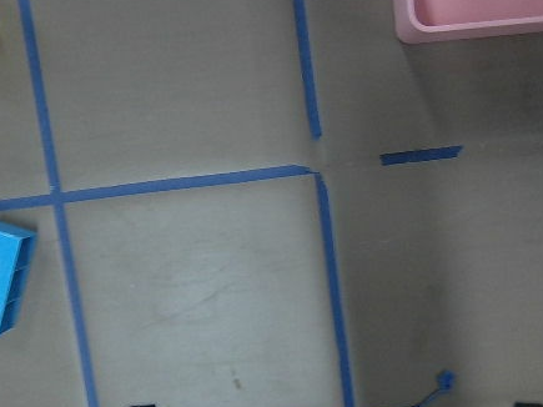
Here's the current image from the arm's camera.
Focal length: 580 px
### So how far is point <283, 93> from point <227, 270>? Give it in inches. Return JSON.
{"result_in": 6.6}

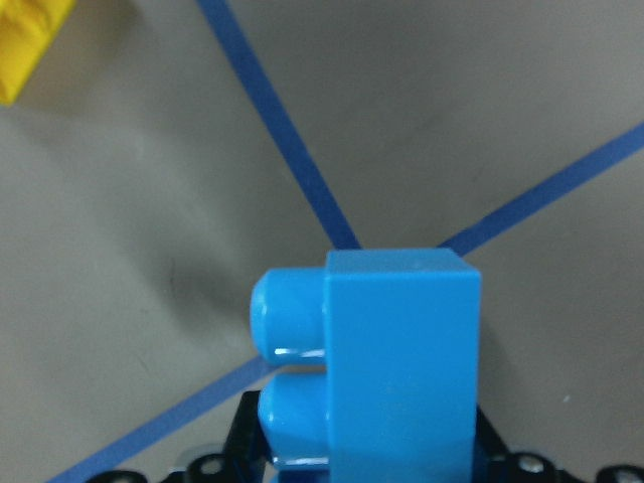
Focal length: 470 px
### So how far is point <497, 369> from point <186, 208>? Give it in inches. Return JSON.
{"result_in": 6.0}

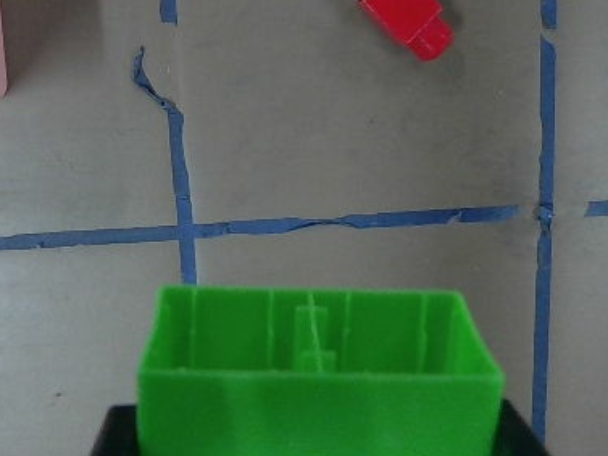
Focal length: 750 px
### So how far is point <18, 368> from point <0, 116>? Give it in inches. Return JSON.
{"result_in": 6.7}

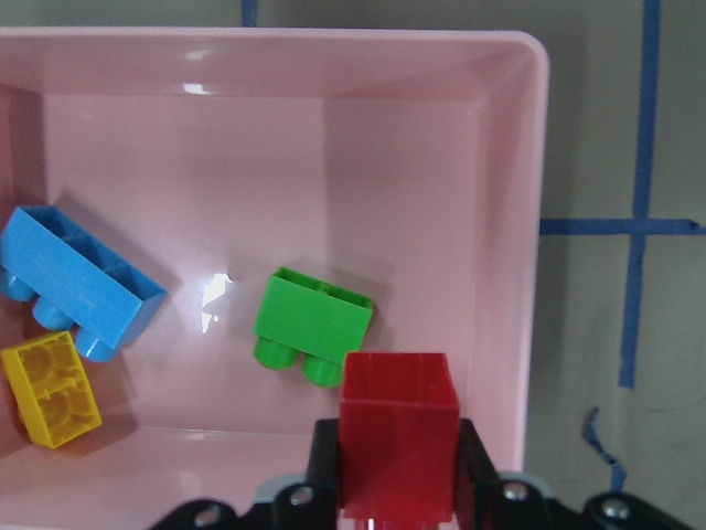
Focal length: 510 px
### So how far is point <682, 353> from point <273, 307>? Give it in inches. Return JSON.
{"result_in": 10.2}

